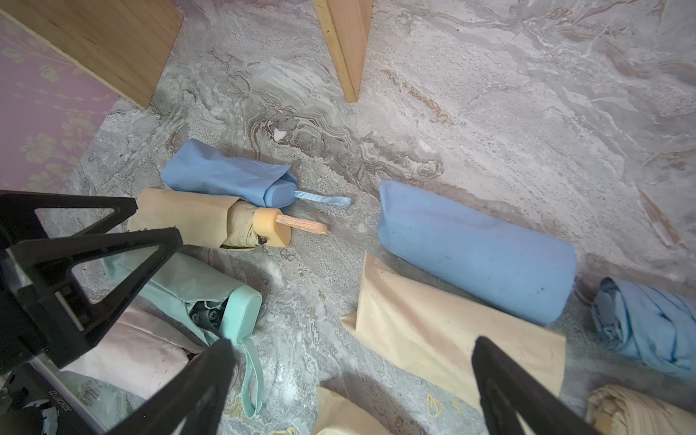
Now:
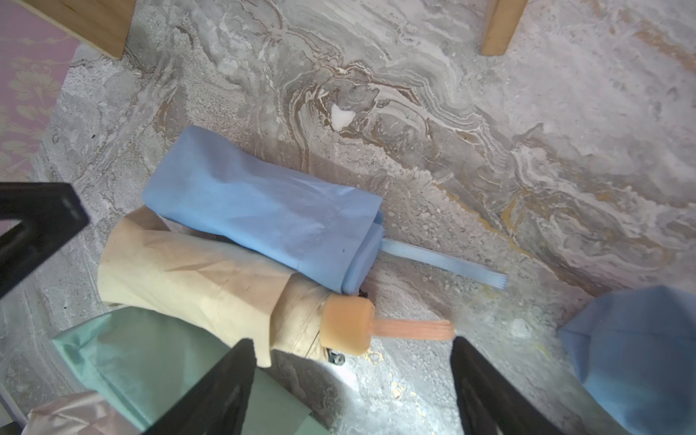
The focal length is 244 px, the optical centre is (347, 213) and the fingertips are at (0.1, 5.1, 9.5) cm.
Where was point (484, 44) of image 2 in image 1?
[345, 96]
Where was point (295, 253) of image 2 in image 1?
[242, 186]
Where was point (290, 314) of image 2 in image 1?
[238, 216]
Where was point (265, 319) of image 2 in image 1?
[224, 211]
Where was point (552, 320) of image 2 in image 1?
[375, 221]
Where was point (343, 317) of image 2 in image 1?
[264, 213]
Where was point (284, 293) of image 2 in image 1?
[235, 204]
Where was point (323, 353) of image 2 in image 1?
[256, 237]
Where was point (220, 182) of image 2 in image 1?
[207, 160]
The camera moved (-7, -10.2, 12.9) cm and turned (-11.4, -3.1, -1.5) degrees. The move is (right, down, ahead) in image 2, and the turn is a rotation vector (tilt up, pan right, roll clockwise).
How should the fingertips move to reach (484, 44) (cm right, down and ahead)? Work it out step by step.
In image 1: (345, 96)
Lens distortion: small
Corrected for the turn = (345, 96) rotated by (11.4, 3.1, 1.5) degrees = (363, 29)
Parallax in x = 363 - 484 = -121 px
Pixels from centre = 363 - 347 = 16 px
Depth = (focal length × move right - pixels from centre × move ahead) / parallax = (244 × (-7) - 16 × 12.9) / (-121) = (-1708 - 206.4) / (-121) = -1914.4 / (-121) = 15.8 cm
Right of the camera ≈ 8.8 cm
Down from the camera ≈ -10.2 cm
From the fingertips = (right, down, depth) - fingertips = (8.8, -10.2, 15.8) - (0.1, 5.1, 9.5) = (8.7, -15.3, 6.3) cm
If I closed now, would that point be between the fingertips? no
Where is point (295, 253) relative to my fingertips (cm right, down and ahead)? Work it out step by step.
In image 1: (242, 186)
Lens distortion: small
Corrected for the turn = (242, 186) rotated by (11.4, 3.1, 1.5) degrees = (255, 134)
Parallax in y = 134 - 253 = -119 px
Pixels from centre = 134 - 213 = -79 px
Depth = (focal length × move down - pixels from centre × move ahead) / parallax = (244 × (-10.2) - (-79) × 12.9) / (-119) = (-2488.8 - (-1019.1)) / (-119) = -1469.7 / (-119) = 12.4 cm
Right of the camera = (x - centre x) × depth / focal length = (295 - 347) × 12.4 / 244 = -2.6 cm
Down from the camera = (y - centre y) × depth / focal length = (253 - 213) × 12.4 / 244 = 2.0 cm
From the fingertips = (right, down, depth) - fingertips = (-2.6, 2.0, 12.4) - (0.1, 5.1, 9.5) = (-2.7, -3.1, 2.9) cm
If I closed now, would that point be between the fingertips? no
